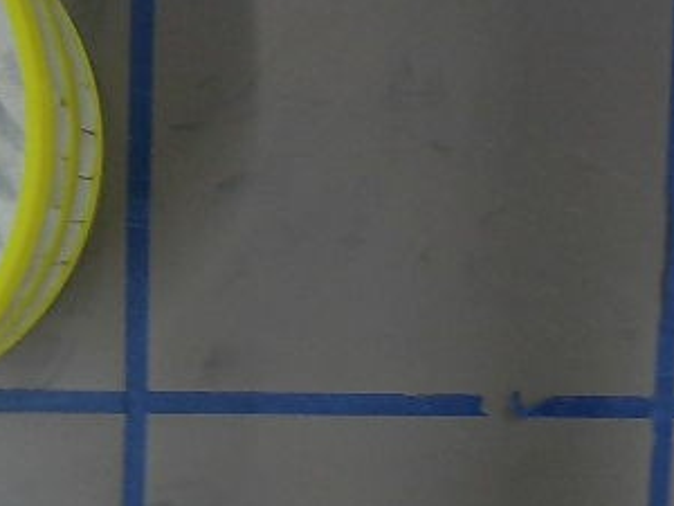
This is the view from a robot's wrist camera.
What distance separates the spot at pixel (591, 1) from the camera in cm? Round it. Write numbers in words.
Forty-six centimetres.
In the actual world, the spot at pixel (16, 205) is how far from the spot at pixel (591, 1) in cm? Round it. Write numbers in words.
Twenty-seven centimetres.
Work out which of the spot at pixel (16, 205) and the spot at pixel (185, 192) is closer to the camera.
The spot at pixel (16, 205).
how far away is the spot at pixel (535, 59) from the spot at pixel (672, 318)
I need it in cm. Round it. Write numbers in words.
Thirteen centimetres.
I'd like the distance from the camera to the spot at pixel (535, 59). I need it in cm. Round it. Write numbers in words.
Forty-six centimetres.
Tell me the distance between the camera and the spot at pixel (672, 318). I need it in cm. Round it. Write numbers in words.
Forty-seven centimetres.
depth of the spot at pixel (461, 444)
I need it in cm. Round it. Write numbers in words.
Forty-seven centimetres.
